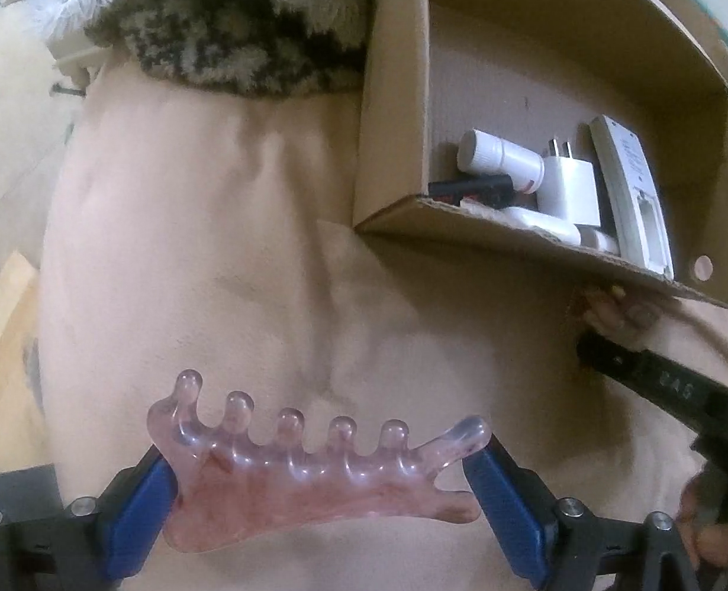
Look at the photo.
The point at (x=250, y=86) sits 0.19 m from the camera.
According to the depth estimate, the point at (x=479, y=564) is 0.16 m from the camera.
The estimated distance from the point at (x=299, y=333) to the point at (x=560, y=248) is 0.12 m.
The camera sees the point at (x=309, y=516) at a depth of 0.10 m.
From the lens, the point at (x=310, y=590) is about 0.14 m away.
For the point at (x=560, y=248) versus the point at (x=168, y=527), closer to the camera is the point at (x=168, y=527).
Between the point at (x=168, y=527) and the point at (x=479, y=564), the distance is 0.16 m.
